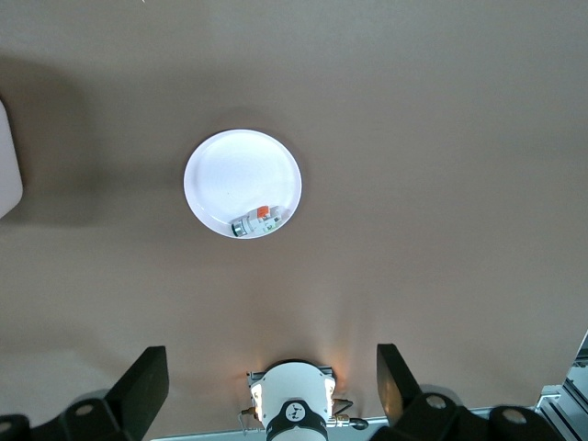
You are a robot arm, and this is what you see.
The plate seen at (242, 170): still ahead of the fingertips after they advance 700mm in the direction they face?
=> No
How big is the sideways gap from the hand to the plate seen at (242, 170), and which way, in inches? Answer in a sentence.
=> The arm's lateral step to align the jaws with the plate seen at (242, 170) is 2.8in left.
